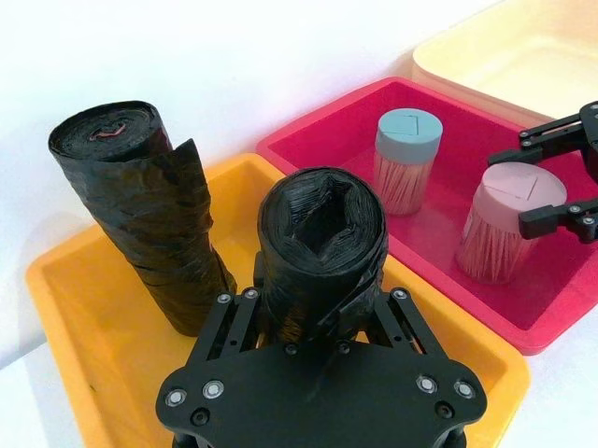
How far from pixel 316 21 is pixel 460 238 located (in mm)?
215

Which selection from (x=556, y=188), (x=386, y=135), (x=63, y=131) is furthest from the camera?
(x=386, y=135)

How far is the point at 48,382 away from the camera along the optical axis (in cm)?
24.8

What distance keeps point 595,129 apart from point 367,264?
0.190 meters

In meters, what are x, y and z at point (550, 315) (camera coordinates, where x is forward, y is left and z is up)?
(0.190, -0.132, -0.048)

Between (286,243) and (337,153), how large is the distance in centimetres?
27.4

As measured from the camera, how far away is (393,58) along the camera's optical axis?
1.276ft

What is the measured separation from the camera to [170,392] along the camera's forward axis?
102mm

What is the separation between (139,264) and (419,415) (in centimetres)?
15.5

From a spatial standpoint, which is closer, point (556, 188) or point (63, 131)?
point (63, 131)

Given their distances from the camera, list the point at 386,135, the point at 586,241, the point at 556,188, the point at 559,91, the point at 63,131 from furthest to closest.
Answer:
the point at 559,91 > the point at 386,135 > the point at 556,188 > the point at 586,241 > the point at 63,131

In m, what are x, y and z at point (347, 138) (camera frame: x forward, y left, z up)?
(0.367, -0.049, 0.086)

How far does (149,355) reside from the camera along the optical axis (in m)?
0.251

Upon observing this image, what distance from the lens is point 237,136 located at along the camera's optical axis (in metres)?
0.296

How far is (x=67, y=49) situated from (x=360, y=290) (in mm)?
192

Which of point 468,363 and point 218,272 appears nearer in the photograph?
point 468,363

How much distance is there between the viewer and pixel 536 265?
28.5 cm

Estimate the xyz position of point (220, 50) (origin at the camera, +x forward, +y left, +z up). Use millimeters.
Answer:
(250, 53, 119)

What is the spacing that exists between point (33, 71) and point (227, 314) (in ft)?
0.520

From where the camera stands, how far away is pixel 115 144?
0.152 metres

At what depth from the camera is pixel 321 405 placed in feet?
0.329

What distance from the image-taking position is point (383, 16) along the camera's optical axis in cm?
34.8
